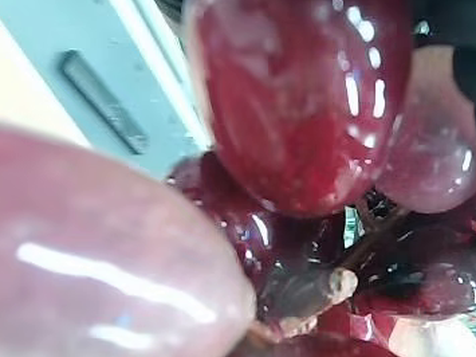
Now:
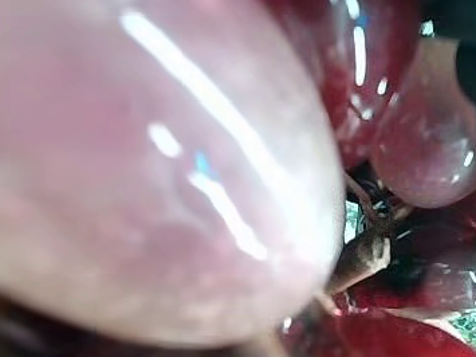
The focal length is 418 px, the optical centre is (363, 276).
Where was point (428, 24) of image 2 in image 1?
on the gripper
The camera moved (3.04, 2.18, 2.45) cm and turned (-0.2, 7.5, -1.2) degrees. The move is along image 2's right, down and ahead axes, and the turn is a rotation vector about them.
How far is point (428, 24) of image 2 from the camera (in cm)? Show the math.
Same point in image 1: it moves with the camera, so can't triangulate
Depth by eye ≈ 6.5 cm
